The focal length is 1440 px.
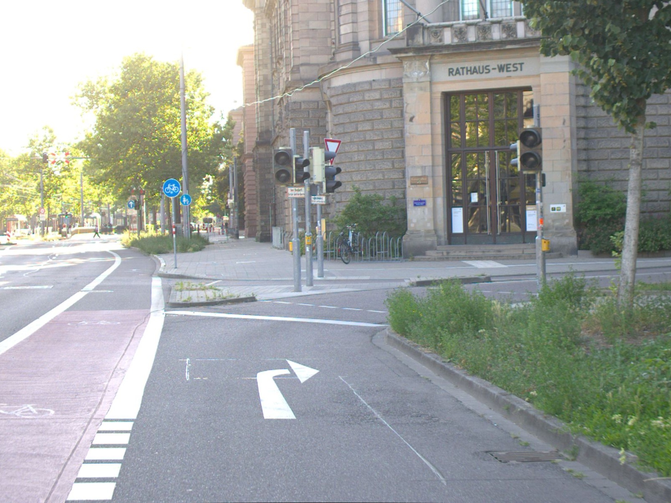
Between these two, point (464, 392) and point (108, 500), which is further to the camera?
point (464, 392)

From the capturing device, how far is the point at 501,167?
47299mm

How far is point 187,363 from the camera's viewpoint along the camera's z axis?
1633 cm

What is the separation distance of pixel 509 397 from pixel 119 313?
46.0 feet

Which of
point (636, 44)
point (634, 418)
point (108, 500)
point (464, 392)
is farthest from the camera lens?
point (636, 44)

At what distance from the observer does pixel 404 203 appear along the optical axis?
49.2 metres

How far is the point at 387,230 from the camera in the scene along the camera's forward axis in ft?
160

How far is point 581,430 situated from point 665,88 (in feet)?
22.4

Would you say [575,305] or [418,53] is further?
[418,53]

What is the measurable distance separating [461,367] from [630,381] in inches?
115

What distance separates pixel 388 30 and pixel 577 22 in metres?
34.2

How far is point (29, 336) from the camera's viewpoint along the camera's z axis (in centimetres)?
2008

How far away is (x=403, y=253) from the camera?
4919cm

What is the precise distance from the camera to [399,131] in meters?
49.6

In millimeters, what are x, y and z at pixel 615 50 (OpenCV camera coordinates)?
(3188, -2274, 16395)

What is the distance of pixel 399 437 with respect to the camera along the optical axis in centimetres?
1076

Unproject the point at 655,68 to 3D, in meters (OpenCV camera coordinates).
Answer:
(3.56, -2.02, 16.02)

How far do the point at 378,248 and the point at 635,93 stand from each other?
32698mm

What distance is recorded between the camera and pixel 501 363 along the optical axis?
1466 centimetres

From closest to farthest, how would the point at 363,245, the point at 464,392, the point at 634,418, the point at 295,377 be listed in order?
the point at 634,418 → the point at 464,392 → the point at 295,377 → the point at 363,245

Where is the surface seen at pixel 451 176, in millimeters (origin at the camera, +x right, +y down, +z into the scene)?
(3802, -2466, 47346)

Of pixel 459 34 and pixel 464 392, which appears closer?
pixel 464 392

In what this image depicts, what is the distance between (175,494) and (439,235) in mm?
39229
